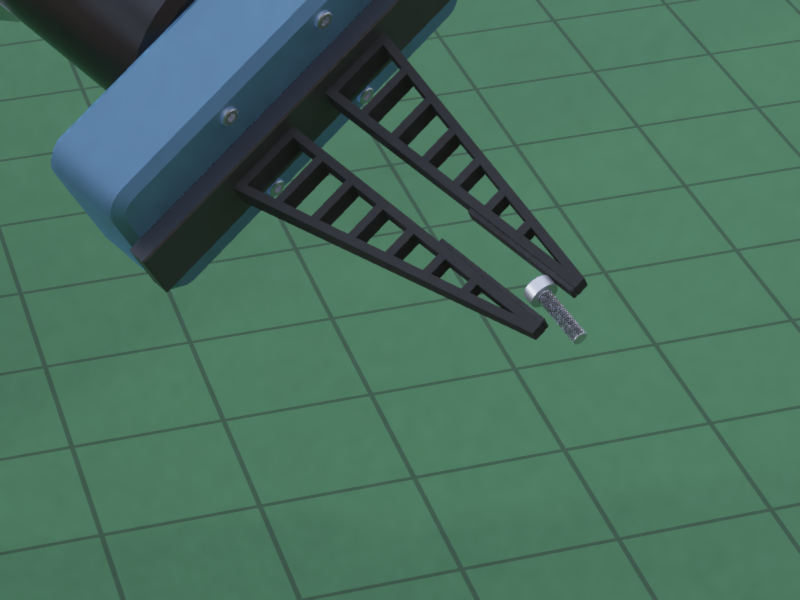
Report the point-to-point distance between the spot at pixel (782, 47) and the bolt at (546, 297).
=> ~523 millimeters
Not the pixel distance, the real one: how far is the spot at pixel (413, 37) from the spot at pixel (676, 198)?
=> Looks like 350 millimeters.
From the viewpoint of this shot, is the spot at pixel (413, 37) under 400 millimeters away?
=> No.
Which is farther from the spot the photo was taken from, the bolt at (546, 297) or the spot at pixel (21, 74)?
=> The spot at pixel (21, 74).
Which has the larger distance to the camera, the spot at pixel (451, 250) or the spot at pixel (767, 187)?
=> The spot at pixel (767, 187) is more distant.
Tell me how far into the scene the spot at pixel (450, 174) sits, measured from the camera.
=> I'd say 1053 millimeters.
